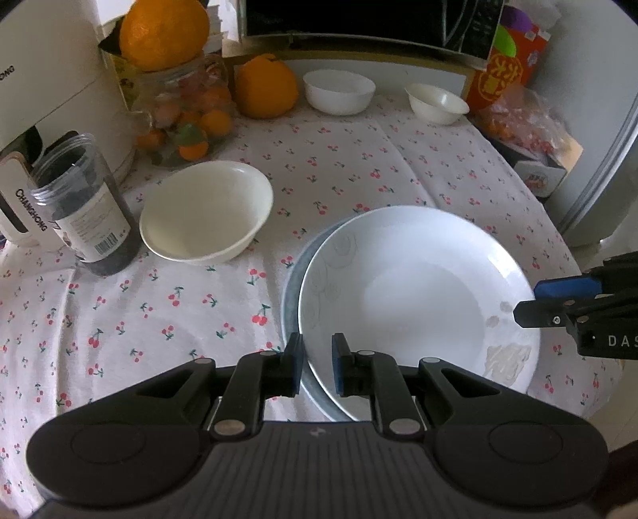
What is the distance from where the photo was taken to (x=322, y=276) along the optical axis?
7.41 inches

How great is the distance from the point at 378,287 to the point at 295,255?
0.085 metres

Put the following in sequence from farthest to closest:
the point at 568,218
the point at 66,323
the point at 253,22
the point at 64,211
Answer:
the point at 568,218 > the point at 253,22 > the point at 66,323 > the point at 64,211

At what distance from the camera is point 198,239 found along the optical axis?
0.854ft

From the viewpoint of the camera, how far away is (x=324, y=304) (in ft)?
0.603

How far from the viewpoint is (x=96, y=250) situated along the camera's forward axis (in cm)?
20.7

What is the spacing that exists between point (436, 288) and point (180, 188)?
0.242m

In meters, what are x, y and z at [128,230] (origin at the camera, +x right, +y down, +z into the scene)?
(-0.174, -0.038, 0.234)

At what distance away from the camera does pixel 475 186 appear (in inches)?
13.53

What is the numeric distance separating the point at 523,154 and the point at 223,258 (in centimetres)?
74.8

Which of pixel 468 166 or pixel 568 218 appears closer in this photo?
pixel 468 166

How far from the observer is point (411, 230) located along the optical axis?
0.699 ft

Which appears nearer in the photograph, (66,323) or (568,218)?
(66,323)

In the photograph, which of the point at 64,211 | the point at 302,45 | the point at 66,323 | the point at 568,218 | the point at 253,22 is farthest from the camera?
the point at 568,218

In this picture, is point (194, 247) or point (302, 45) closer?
point (194, 247)

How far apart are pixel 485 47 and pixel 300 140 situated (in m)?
0.420

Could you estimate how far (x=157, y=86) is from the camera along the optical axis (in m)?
0.244

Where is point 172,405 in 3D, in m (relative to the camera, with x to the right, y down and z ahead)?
(-0.037, 0.034, 0.064)

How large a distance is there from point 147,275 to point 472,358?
27.6cm

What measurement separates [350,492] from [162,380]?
0.213 feet

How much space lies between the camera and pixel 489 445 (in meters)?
0.047

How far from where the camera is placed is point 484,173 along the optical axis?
1.190 feet

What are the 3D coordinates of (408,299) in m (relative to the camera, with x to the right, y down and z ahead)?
(0.067, 0.020, 0.208)
